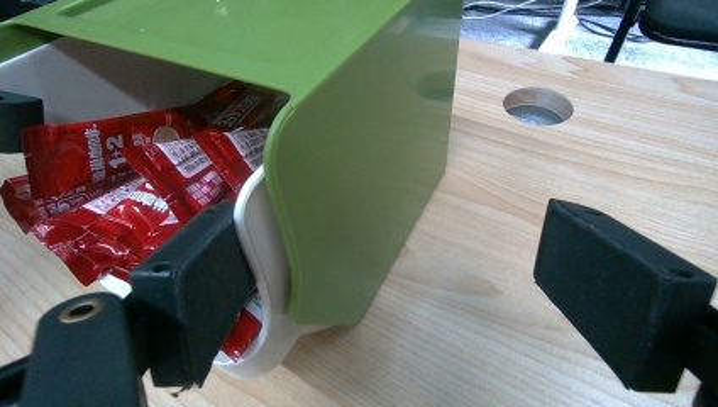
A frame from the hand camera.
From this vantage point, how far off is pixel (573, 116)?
27.0 centimeters

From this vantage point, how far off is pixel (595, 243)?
7.7 centimeters

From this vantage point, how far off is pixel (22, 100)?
13.4 centimeters

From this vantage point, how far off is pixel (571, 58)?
32.0 centimeters

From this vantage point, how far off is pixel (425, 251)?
20.5 centimeters

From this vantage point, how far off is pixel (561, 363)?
16.0 centimeters

